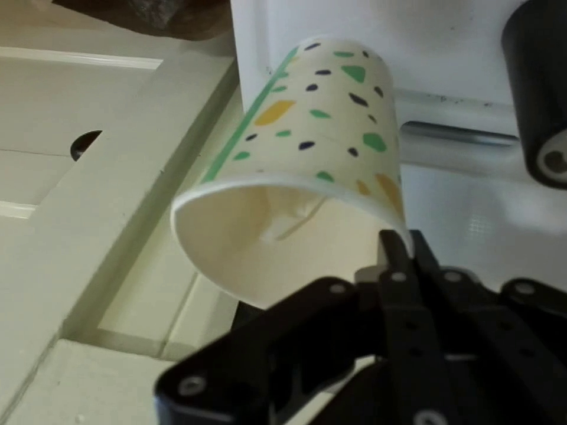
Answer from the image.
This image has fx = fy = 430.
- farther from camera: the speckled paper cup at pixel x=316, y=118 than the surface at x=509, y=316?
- Yes.
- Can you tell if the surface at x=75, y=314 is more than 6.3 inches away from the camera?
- Yes.
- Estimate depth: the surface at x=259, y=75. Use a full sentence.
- The camera is separated from the surface at x=259, y=75 by 27.3 centimeters.
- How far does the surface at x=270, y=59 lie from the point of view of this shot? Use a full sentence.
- Along the camera's viewing axis, the surface at x=270, y=59 is 26.2 centimeters out.
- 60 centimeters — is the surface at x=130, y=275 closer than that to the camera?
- Yes.
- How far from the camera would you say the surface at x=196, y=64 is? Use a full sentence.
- Looking through the camera, the surface at x=196, y=64 is about 54.4 centimeters away.
